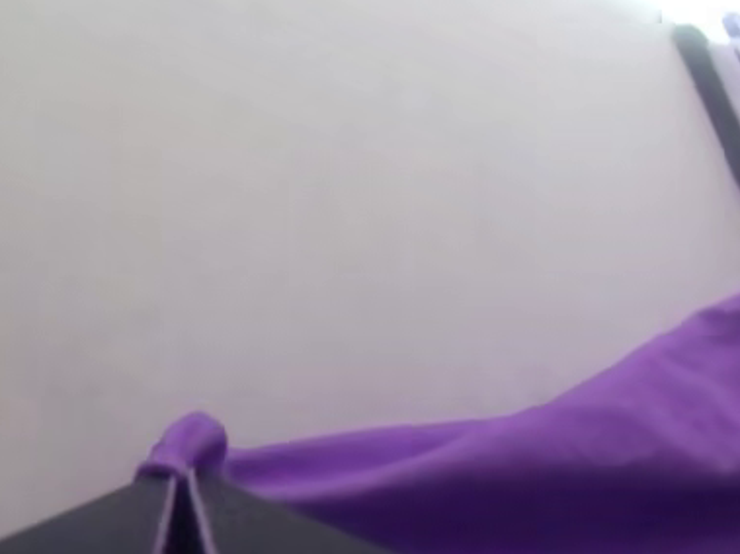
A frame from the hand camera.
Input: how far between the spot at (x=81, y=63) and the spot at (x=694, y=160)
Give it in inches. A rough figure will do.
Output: 19 inches or so.
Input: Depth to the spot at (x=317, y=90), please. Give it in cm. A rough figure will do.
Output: 25 centimeters, roughly.
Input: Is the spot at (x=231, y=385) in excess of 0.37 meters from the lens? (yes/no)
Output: no
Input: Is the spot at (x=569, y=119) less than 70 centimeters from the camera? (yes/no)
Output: yes
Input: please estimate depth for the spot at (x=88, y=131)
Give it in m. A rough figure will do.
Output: Roughly 0.19 meters from the viewpoint.
